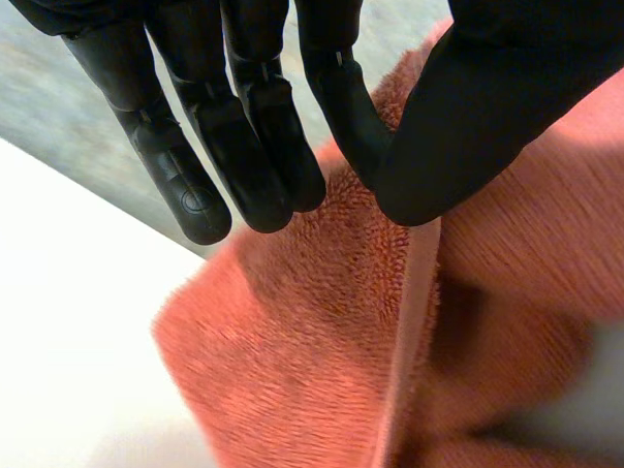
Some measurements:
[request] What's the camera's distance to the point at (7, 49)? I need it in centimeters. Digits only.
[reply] 42.4
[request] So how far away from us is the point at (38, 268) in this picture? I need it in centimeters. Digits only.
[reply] 42.1
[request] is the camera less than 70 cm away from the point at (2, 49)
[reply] Yes
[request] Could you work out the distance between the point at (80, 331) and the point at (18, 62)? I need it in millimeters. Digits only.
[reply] 292
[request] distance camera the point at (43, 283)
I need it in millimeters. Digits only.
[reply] 420
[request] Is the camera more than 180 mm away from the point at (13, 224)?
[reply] Yes
